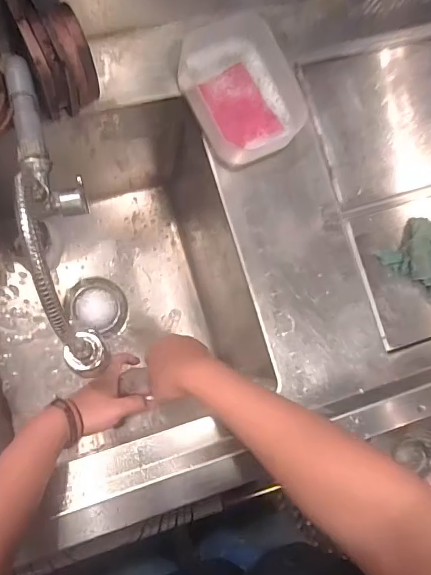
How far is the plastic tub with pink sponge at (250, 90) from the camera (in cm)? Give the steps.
Opposite edges: (207, 24), (275, 152)
Actual size ≈ 18.3 cm
Apparent size = √((275 - 207)² + (152 - 24)²) = 145 px
Focal length ≈ 440 px
Depth = focal length · actual size / apparent size = 440 · 18.3 / 145 = 55.5 cm
